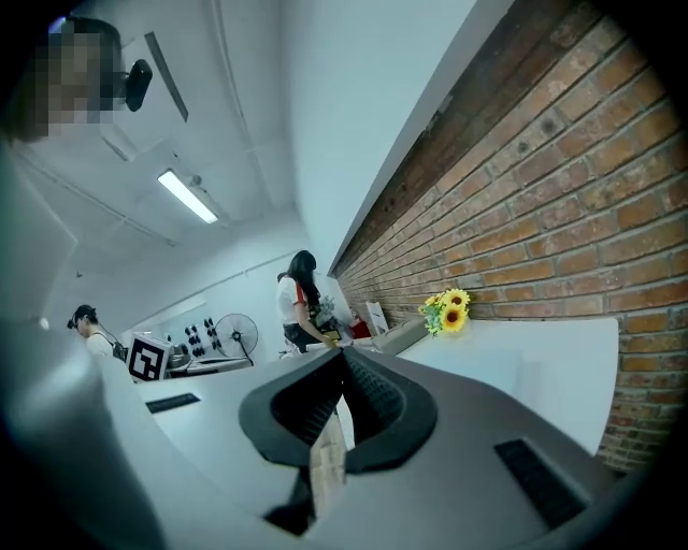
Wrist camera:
| farther item, pixel (246, 276) vs pixel (391, 248) | Pixel (246, 276). |
| pixel (307, 243) to pixel (391, 248) straight line | 2.51 m. |
| camera-to-pixel (307, 243) distance | 3.21 m. |
| nearest to cam (pixel (319, 178)|pixel (258, 317)) | Pixel (319, 178). |
| distance from pixel (319, 178) to pixel (280, 268) | 2.24 m. |
| distance from camera to pixel (280, 268) | 3.04 m. |
| pixel (283, 223) range from camera | 3.20 m. |
| 3D dist pixel (283, 223) to pixel (246, 276) | 1.30 m. |
